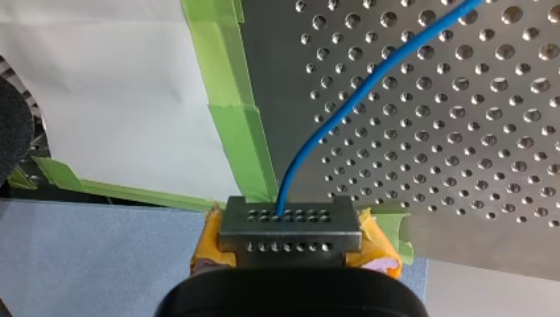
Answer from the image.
the depth at pixel x=447, y=270 in mm? Roughly is fine. Leave out the unit.

453

the depth at pixel x=407, y=225 in mm? Roughly is fine. Leave out the unit.

336

the depth at pixel x=189, y=74 in mm? Roughly is fine. Leave out the unit.

304

the depth at pixel x=53, y=50 in mm? Roughly is fine. Leave out the unit.

355

the depth at pixel x=83, y=126 in mm? Roughly is fine. Leave out the unit.

416

the depth at pixel x=379, y=241 in mm? Roughly is fine. Leave out the unit.

118

Compute the depth of pixel x=235, y=215 in camera coordinates. [mm] Roughly is fine. Leave out the unit.

121

How far does pixel x=235, y=215 sit from pixel x=83, y=126 in mm? Roughly is fine. Leave out the unit.

356

